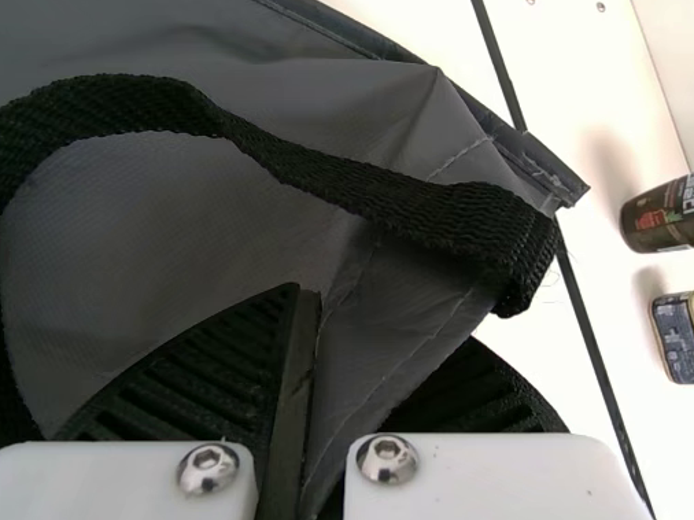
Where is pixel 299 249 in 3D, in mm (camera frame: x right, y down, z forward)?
(-26, -6, 301)

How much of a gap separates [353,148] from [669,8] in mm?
569

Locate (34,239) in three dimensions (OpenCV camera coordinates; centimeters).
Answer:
(-14.0, -0.9, 24.4)

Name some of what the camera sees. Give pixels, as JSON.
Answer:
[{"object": "black handle", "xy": [339, 181]}]

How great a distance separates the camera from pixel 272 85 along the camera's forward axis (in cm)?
32.0

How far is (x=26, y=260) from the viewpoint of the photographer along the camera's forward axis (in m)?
0.24

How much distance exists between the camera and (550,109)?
54.0 centimetres

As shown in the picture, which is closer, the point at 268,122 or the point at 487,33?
the point at 268,122

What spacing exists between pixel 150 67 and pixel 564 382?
405 millimetres

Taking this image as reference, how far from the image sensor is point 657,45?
66.5cm

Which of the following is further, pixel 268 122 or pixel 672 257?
pixel 672 257

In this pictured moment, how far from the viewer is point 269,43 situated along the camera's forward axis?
33.4 centimetres

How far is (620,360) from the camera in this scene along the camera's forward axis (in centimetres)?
50.9

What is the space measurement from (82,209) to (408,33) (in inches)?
12.75

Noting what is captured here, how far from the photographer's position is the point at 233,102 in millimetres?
309

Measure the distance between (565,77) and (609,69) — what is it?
0.09 metres

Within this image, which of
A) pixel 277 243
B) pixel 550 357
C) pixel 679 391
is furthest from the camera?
pixel 679 391

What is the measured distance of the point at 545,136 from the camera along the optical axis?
0.53m
